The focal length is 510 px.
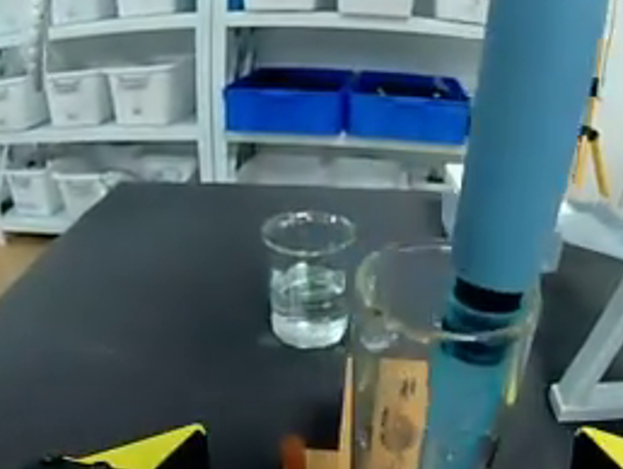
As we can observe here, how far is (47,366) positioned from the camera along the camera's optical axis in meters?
0.343

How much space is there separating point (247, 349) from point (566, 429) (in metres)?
0.229

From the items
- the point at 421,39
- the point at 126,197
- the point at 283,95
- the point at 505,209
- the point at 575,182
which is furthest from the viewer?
the point at 421,39

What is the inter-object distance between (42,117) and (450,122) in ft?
5.616

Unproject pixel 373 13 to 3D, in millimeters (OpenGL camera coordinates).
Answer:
(180, 720, -1542)

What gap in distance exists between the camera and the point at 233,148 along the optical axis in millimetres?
1922

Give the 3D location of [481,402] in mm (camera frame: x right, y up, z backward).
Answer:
(23, -23, -65)

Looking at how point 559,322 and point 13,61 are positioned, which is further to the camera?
point 13,61

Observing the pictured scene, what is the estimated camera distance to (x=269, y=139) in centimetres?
177.0

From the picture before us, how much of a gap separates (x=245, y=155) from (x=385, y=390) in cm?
211.8

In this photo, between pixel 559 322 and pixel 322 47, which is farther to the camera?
pixel 322 47

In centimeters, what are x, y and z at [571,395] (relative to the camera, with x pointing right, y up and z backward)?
(16.3, -10.3, -28.2)

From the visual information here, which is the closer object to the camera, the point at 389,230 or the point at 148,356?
the point at 148,356

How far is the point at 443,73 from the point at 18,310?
6.812 ft

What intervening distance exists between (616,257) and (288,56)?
6.455 ft

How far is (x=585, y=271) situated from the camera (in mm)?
455

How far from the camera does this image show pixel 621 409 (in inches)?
10.85

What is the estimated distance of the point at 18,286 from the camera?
0.443m

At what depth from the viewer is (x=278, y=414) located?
1.005 ft

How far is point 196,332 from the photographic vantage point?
1.267 feet

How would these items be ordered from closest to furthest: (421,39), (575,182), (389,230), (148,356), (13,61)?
(148,356)
(389,230)
(575,182)
(421,39)
(13,61)

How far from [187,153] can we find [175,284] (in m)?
1.794

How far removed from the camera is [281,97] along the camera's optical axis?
1.671 meters
